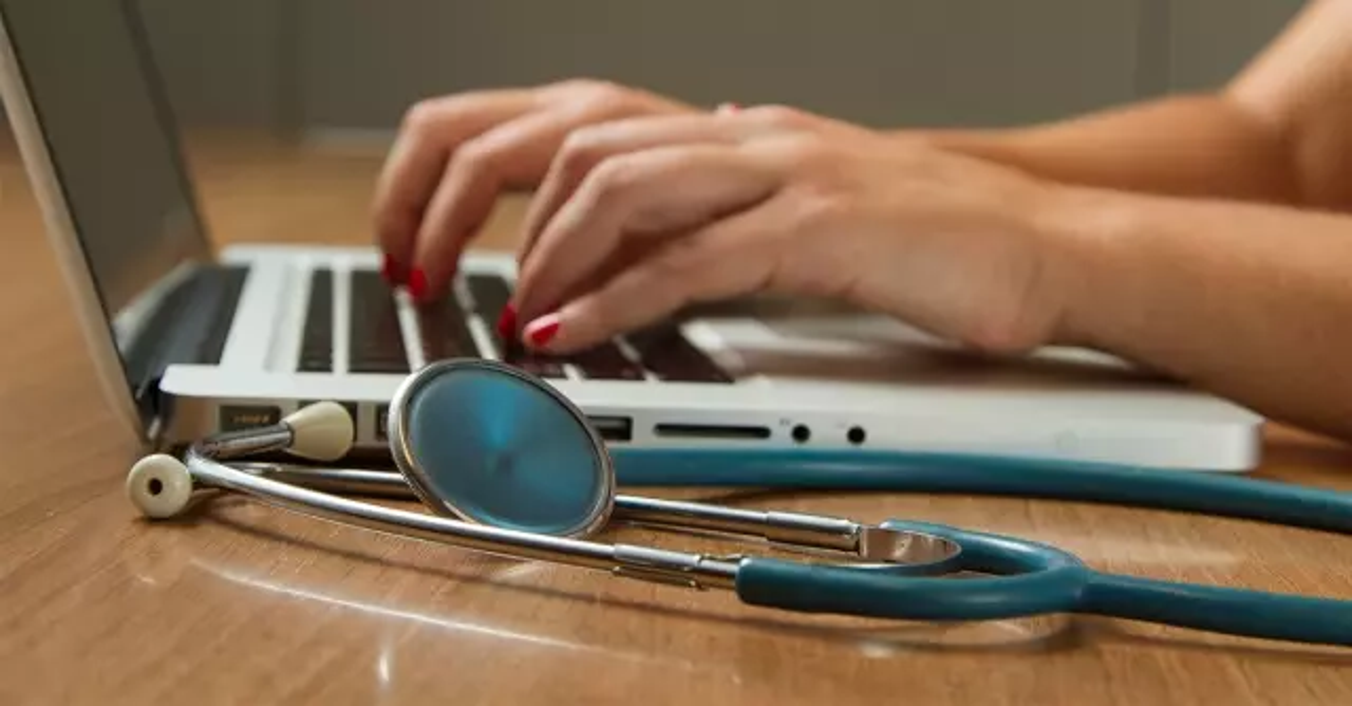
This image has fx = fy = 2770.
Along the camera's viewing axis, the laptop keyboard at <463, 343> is 0.675 m out.
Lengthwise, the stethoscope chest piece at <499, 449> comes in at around 0.045 m.
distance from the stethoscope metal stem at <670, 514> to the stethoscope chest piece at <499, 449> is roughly 0.035 m
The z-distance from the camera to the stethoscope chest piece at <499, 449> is 0.515 m.
